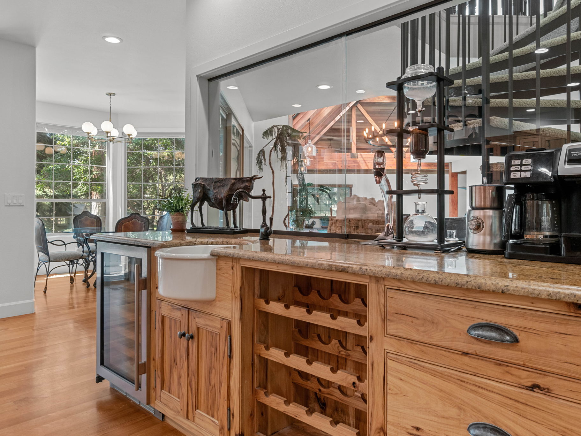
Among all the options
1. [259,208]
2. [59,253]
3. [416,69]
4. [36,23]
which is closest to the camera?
[416,69]

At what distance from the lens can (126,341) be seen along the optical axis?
2134 mm

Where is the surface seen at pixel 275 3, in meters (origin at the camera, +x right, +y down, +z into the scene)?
(-0.09, -1.30, 2.40)

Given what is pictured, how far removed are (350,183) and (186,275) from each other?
971mm

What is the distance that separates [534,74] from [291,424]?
1859 millimetres

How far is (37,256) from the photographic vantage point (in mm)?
6108

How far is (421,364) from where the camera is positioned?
1058 mm

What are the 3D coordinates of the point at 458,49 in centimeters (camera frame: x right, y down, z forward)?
(81, -81, 187)

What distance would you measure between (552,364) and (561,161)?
0.58 metres

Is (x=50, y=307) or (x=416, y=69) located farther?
(x=50, y=307)

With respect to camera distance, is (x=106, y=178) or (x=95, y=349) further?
(x=106, y=178)

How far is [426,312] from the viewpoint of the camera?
1.04m

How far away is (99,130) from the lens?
266 inches

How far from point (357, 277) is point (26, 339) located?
3.18m

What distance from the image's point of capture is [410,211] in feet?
5.99

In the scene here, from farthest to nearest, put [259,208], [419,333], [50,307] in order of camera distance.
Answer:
[50,307] → [259,208] → [419,333]

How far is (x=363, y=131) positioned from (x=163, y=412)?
1736 millimetres

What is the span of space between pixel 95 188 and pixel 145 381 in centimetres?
544

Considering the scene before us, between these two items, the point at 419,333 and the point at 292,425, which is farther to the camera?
the point at 292,425

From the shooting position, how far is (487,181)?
5.33 ft

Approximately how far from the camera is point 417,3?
1799 millimetres

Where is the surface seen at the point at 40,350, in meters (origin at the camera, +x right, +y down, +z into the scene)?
(-1.86, 0.99, 2.98)

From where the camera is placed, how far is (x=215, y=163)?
9.62 feet
